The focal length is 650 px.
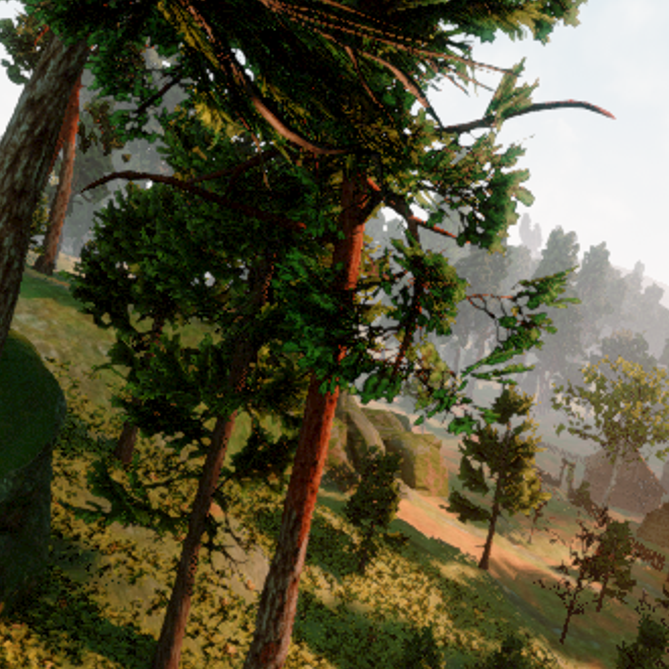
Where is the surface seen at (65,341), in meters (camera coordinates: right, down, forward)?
(-16.08, 0.46, 38.26)

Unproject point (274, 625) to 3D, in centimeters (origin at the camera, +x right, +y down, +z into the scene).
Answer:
(-115, 553, 1231)

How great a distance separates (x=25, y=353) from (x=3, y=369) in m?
1.38

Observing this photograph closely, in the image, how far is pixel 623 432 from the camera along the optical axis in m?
61.3

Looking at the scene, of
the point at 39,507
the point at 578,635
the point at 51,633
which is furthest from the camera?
the point at 578,635

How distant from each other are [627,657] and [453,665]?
7298mm

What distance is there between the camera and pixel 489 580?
3962cm

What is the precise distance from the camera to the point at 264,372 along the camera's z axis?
15.7 metres

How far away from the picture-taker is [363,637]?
28.4 metres

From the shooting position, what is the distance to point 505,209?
8.66 metres

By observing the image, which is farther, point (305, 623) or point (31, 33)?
point (31, 33)

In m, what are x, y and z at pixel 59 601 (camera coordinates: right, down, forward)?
(-8.10, 7.85, 18.87)

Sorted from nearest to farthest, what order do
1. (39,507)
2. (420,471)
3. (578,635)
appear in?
1. (39,507)
2. (578,635)
3. (420,471)

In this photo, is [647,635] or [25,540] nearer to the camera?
[25,540]

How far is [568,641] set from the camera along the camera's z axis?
124 ft

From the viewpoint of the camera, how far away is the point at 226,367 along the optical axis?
2026cm

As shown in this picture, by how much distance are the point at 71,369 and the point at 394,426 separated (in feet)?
99.6

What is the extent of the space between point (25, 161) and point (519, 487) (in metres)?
31.4

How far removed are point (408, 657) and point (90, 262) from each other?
21.0 meters

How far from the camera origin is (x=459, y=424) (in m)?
7.11

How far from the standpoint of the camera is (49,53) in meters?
17.9

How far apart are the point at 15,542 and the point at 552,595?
121ft

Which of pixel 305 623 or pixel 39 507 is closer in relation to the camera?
pixel 39 507
